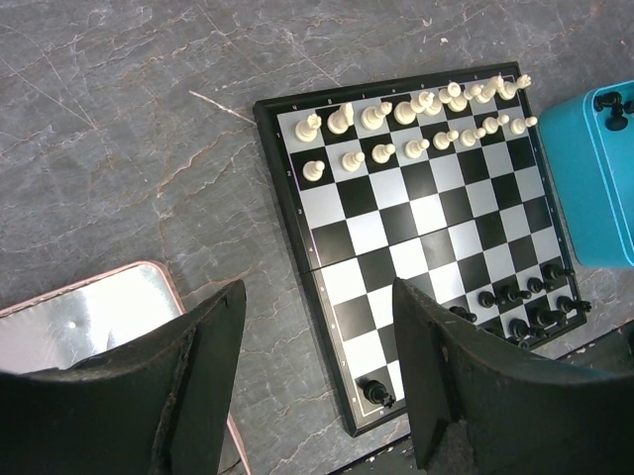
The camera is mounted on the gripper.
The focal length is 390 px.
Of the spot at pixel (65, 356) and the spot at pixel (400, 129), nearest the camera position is the spot at pixel (65, 356).
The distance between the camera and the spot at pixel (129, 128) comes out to 290 mm.
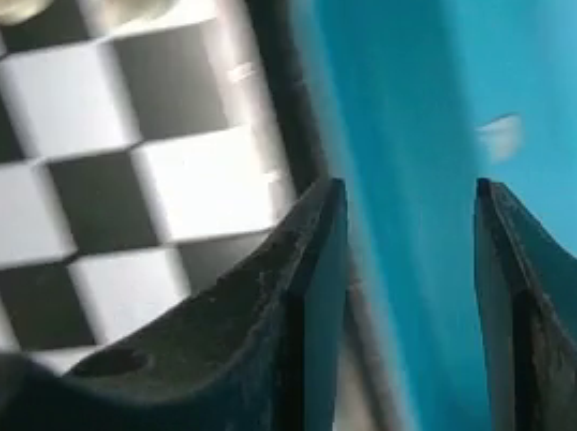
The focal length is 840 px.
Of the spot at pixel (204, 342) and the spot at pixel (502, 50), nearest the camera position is the spot at pixel (204, 342).
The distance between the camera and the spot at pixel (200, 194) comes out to 249 mm.
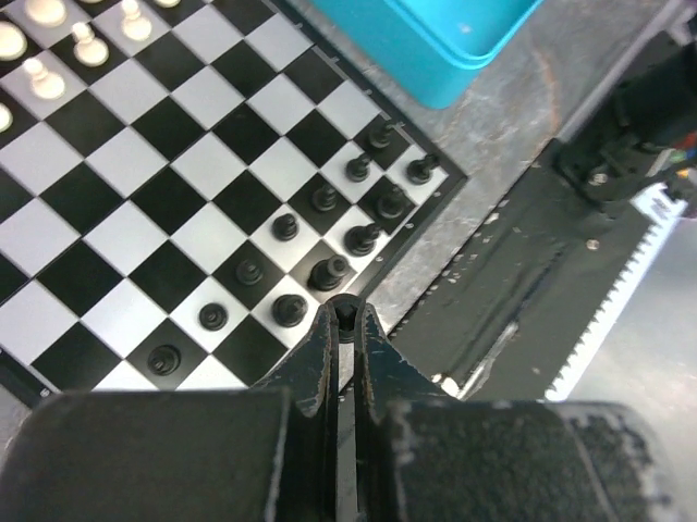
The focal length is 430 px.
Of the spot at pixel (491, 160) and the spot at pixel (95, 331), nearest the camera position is the spot at pixel (95, 331).
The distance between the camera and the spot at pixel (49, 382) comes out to 217 mm.
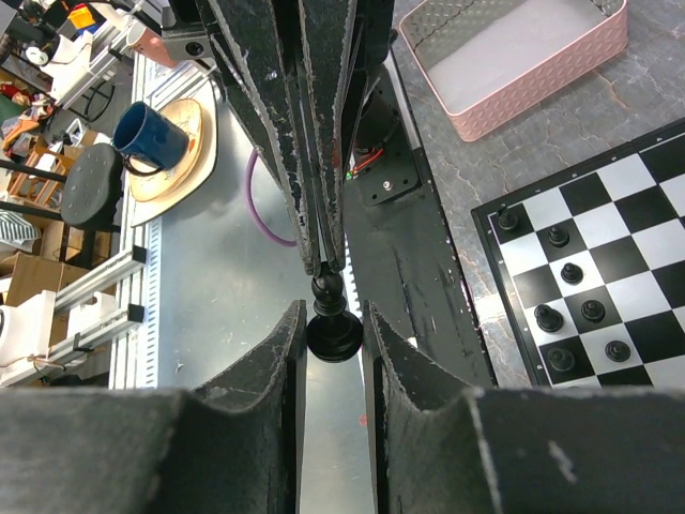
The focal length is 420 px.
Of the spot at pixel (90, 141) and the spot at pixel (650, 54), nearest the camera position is the spot at pixel (650, 54).
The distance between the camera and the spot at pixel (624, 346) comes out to 301 mm.
